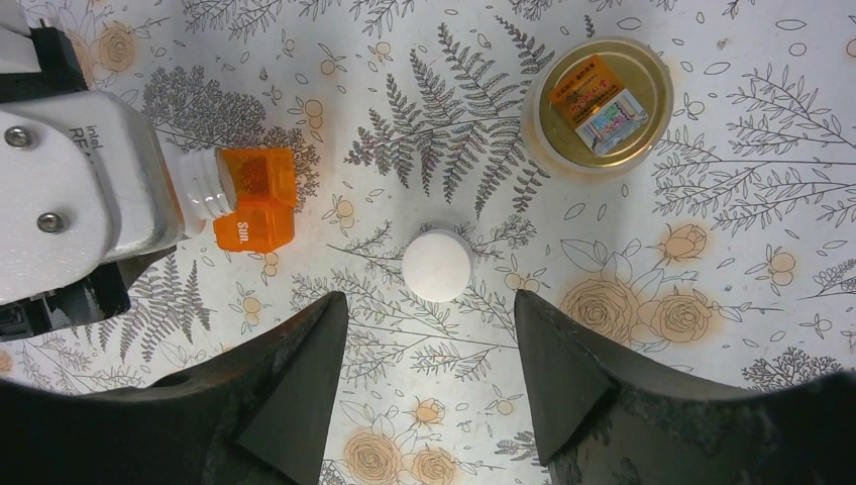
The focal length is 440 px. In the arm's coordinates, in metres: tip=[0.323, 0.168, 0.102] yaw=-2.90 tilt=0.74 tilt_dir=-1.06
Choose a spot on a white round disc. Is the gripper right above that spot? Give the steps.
White round disc: at (438, 255)
Going straight down, the gripper lands at: (471, 254)
Gap right in the picture ≈ -0.018 m
Gap up in the picture ≈ -0.001 m
Picture right, in the arm's axes = (cos(yaw), sin(yaw)) = (cos(-2.90), sin(-2.90)) = (-0.971, -0.239)
Picture up, in the arm's axes = (-sin(yaw), cos(yaw)) = (0.239, -0.971)
Move = gap right * picture right + gap up * picture up = -0.018 * (-0.971, -0.239) + (-0.001) * (0.239, -0.971) = (0.017, 0.005) m
Goal = tip + move = (0.323, 0.168) + (0.017, 0.005) = (0.340, 0.173) m
Length of the move = sqrt(0.017^2 + 0.005^2) = 0.018 m
Lined up (within 0.02 m)? 0.018 < 0.02, so yes
